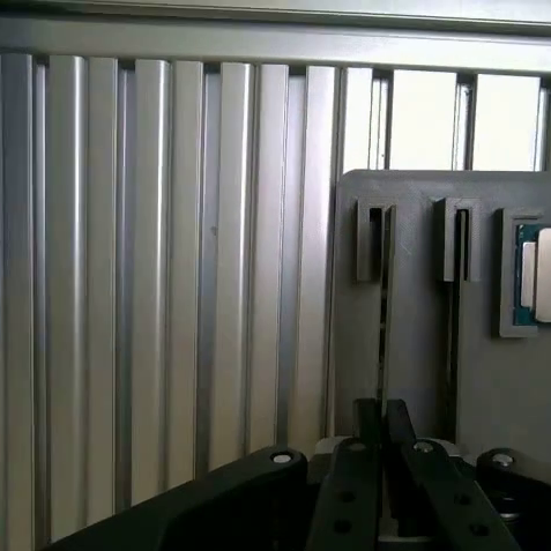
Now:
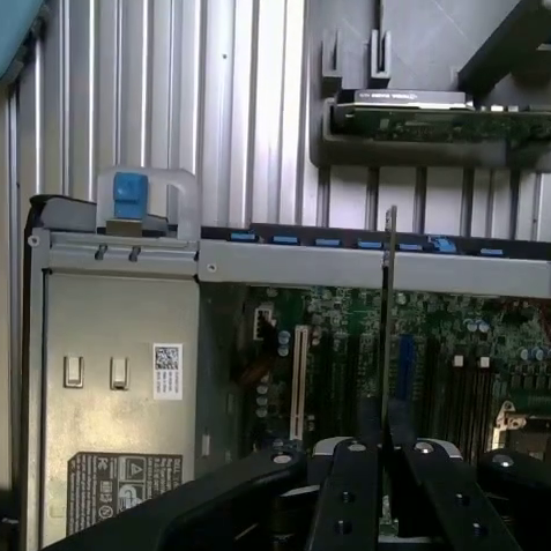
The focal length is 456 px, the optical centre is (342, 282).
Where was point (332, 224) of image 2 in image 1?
out of view
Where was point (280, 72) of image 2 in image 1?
hidden
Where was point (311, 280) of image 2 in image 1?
out of view
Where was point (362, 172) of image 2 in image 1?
out of view
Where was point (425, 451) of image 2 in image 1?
on the gripper
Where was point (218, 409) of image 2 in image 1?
out of view
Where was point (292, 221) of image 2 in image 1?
out of view
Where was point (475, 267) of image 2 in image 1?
out of view
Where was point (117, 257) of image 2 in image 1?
out of view
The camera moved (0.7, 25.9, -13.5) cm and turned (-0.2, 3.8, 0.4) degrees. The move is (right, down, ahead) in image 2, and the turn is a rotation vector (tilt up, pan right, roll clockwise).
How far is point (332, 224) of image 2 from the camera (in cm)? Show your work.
Match in image 1: out of view, so can't triangulate
Depth by eye ≈ 36.9 cm
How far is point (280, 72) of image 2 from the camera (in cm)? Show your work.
Match in image 1: hidden, so can't triangulate
Depth by eye ≈ 35.7 cm
